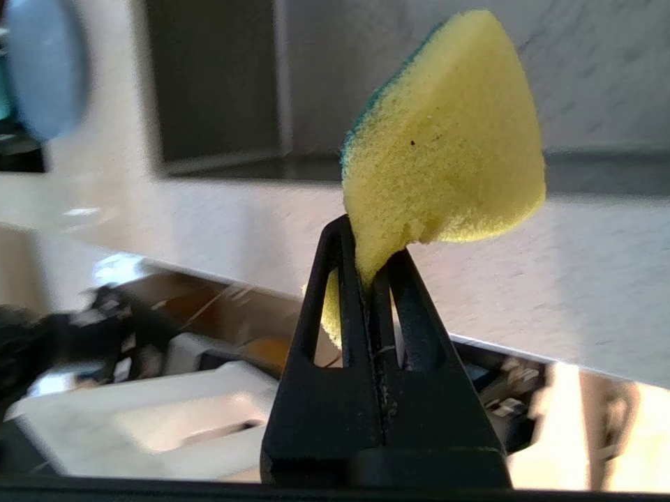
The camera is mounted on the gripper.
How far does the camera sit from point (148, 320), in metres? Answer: around 0.618 metres
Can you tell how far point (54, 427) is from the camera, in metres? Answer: around 0.288 metres
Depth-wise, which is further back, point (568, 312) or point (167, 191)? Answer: point (167, 191)
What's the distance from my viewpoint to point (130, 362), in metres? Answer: around 0.623 metres
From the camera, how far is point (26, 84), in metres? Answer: around 0.632 metres
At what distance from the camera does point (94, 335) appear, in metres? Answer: around 0.598 metres
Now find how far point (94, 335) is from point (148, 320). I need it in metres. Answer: around 0.071 metres
